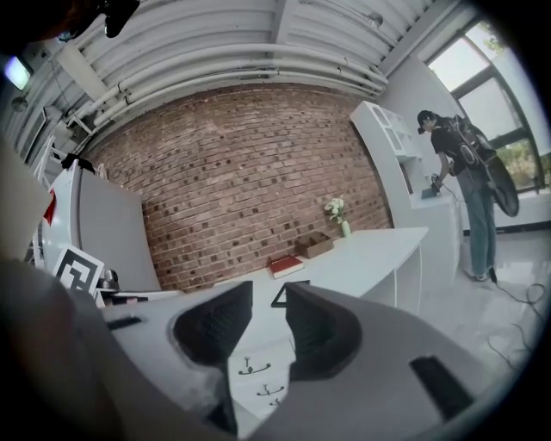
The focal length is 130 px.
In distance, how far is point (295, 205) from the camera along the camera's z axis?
94.4 centimetres

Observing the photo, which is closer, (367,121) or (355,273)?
(355,273)

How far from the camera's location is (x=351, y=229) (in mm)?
1018

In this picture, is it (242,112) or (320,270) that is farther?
(242,112)

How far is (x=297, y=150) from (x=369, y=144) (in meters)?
0.824

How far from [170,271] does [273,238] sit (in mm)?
777

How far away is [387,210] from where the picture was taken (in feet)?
3.718

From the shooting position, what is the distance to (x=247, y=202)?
34.85 inches

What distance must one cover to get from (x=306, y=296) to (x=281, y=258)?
79.1cm

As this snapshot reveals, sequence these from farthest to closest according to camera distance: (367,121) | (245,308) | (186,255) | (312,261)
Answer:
(367,121) → (186,255) → (312,261) → (245,308)

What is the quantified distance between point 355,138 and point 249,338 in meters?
1.803

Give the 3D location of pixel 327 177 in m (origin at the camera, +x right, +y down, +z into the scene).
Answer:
(0.490, -0.363, 1.017)

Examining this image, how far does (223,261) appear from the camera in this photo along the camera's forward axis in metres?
0.825

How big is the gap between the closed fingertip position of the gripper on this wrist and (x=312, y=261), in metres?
0.679

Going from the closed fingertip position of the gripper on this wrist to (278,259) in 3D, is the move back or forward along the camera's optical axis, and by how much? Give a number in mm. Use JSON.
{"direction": "forward", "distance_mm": 731}

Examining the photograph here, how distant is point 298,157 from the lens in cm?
98.5

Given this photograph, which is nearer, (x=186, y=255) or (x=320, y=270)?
(x=320, y=270)

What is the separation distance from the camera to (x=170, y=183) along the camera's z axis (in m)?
0.798

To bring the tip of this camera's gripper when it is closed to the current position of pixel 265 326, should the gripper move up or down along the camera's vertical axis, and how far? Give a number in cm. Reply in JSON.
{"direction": "down", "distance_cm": 25.3}

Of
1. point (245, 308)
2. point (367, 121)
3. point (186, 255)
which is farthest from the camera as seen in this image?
point (367, 121)

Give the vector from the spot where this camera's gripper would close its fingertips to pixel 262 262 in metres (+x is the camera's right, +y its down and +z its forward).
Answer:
(-0.044, 0.232, 0.761)

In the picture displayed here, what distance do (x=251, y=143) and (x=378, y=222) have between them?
4.576 ft

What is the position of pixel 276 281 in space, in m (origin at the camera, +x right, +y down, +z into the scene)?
(0.035, 0.296, 0.602)

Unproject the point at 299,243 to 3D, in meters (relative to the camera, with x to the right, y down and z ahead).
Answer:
(0.200, 0.153, 0.859)

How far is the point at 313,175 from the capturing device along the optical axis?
0.994 m

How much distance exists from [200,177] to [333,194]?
1050 millimetres

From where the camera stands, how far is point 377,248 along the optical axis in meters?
0.530
